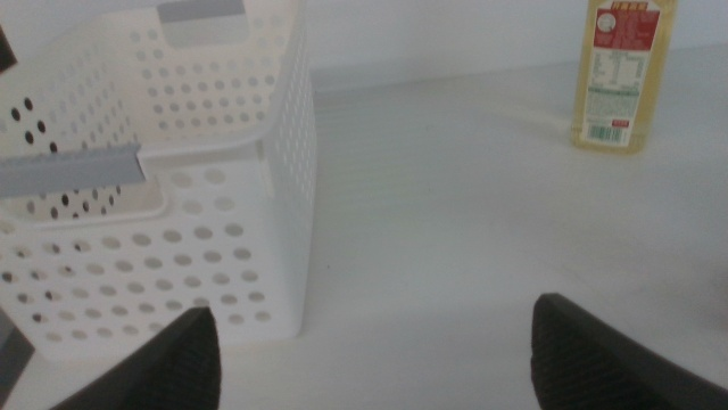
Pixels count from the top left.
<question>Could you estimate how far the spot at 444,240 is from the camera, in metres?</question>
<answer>about 0.370 m</answer>
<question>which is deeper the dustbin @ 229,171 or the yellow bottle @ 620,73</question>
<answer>the yellow bottle</answer>
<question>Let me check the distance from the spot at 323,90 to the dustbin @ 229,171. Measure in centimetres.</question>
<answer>about 42.2 cm</answer>
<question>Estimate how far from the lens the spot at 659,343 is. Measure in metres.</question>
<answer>about 0.277 m</answer>
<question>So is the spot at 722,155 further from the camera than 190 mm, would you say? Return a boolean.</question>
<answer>true</answer>
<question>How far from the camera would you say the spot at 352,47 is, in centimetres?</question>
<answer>about 60.0 cm</answer>
